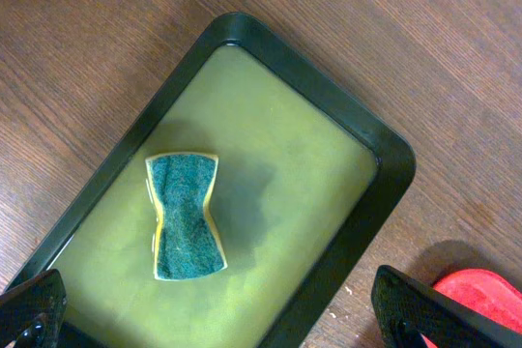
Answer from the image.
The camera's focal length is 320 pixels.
Only counting the approach direction, the sponge at pixel x=188, y=254 is forward of the fingertip plane by 10.4 centimetres.
In the photo, the sponge at pixel x=188, y=254 is found to the left of the gripper.
